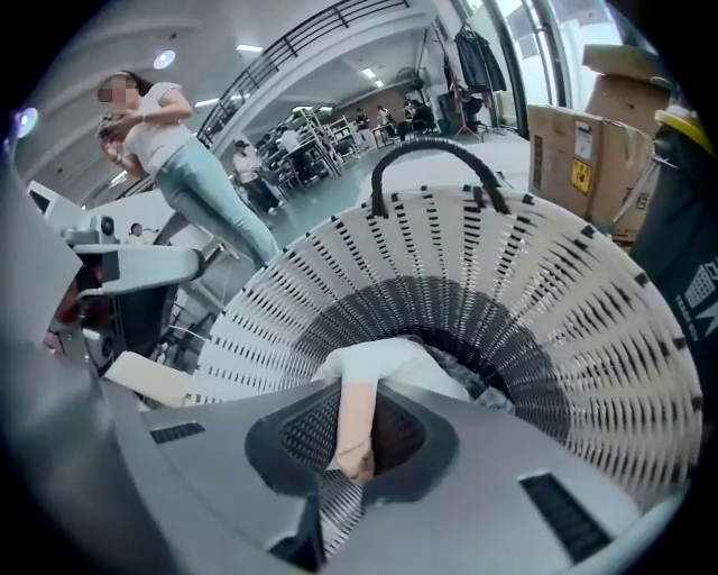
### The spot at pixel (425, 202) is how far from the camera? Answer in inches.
Depth: 6.1 in.

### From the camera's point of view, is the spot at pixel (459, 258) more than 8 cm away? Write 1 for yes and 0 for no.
1

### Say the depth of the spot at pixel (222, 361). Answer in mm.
The depth is 208 mm.

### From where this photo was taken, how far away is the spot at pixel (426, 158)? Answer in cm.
That's 147.7 cm.

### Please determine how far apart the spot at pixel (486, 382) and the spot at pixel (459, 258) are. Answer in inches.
Approximately 10.4 in.

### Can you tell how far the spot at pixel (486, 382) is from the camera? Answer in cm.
It's roughly 26.8 cm from the lens.

